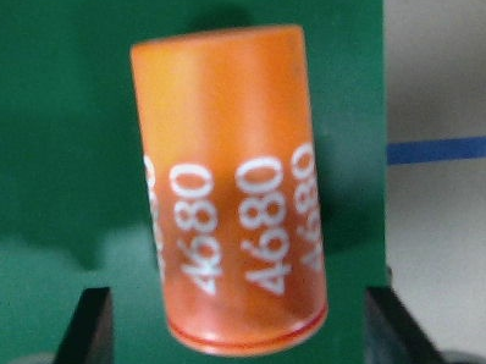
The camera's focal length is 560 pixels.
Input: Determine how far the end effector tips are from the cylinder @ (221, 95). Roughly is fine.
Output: 6 centimetres
